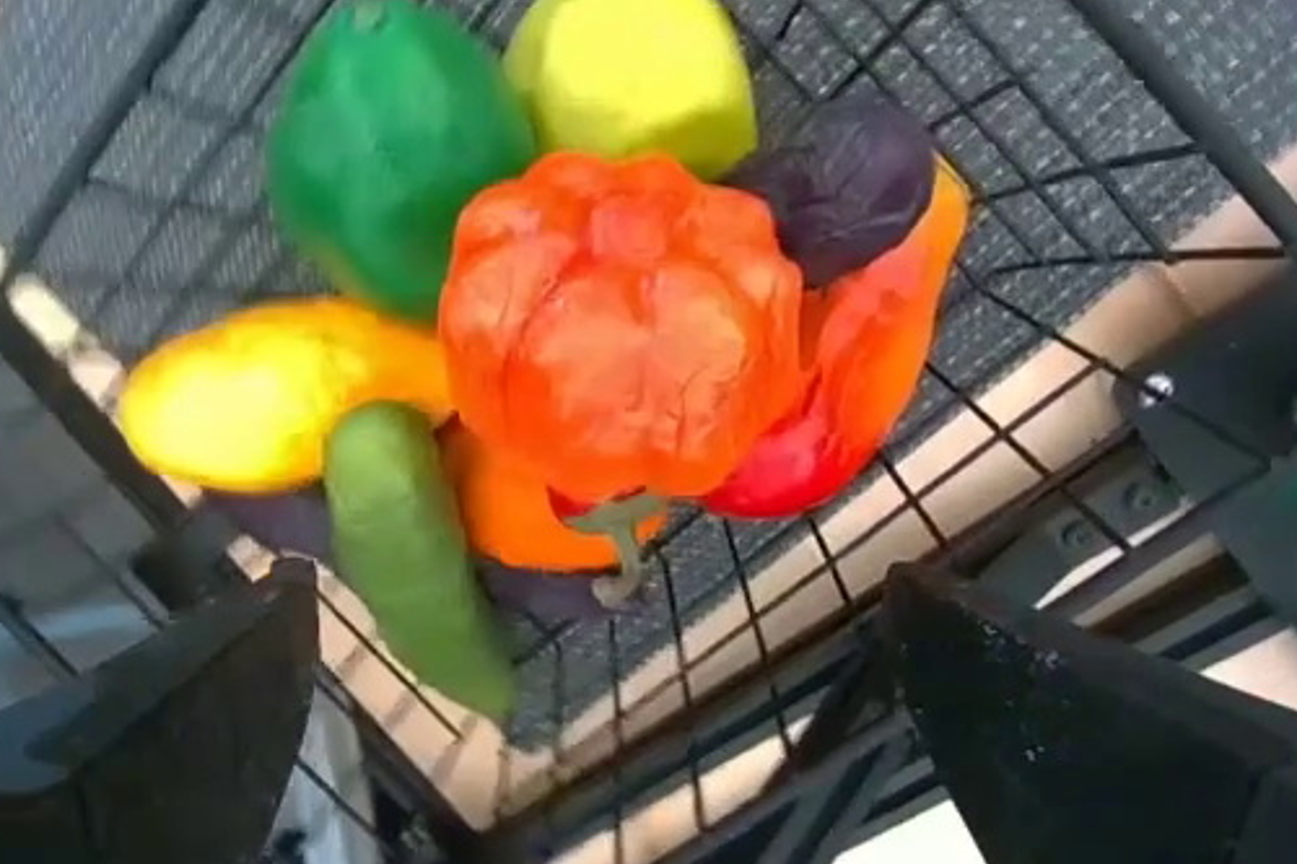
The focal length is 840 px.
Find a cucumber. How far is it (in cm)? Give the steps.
Position in the image: (413, 561)
Edges: (356, 590), (467, 554)
Apparent size = √((467 - 356)² + (590 - 554)²) = 117 px
Real size ≈ 3.3 cm
Depth = focal length × real size / apparent size = 840 × 3.3 / 117 = 23.7 cm
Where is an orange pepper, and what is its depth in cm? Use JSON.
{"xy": [618, 286], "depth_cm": 16.1}
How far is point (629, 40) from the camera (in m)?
0.214
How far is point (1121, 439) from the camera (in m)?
0.263
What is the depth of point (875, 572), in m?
0.302
